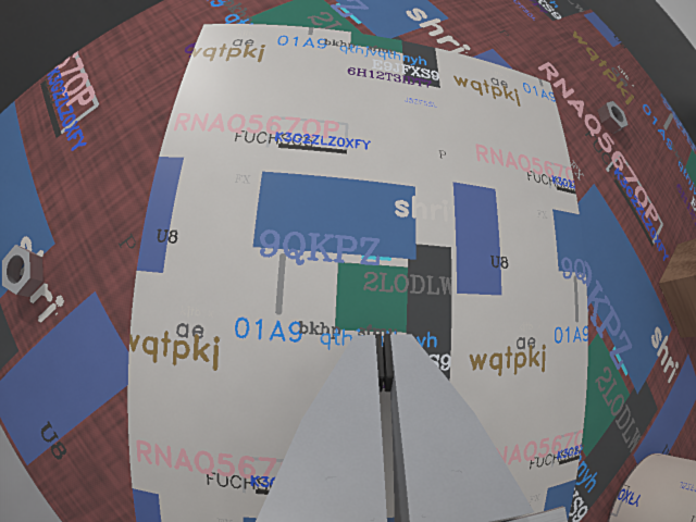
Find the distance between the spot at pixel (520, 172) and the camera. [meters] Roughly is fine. 0.16m.
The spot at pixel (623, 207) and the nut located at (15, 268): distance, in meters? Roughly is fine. 0.33m.
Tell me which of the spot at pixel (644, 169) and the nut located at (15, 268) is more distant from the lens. The spot at pixel (644, 169).
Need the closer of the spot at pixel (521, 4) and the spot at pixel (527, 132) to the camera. The spot at pixel (527, 132).
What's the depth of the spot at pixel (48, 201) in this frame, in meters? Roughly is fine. 0.12m.
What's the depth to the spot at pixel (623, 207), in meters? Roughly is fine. 0.17m.
